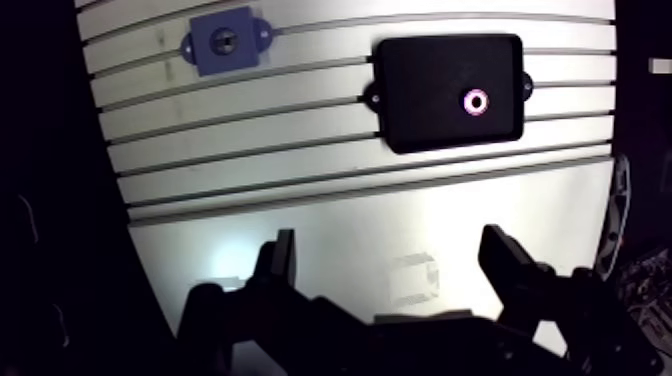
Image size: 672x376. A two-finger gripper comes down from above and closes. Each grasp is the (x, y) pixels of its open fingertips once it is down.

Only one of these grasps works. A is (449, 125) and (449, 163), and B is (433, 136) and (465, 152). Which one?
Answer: A

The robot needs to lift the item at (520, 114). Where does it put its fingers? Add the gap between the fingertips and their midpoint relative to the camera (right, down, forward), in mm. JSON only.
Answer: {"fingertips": [[447, 27], [450, 49]], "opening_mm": 29, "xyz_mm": [164, -197, 447]}

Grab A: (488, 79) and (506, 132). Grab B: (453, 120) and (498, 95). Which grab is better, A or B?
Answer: B

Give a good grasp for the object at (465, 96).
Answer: [[466, 121], [480, 81]]

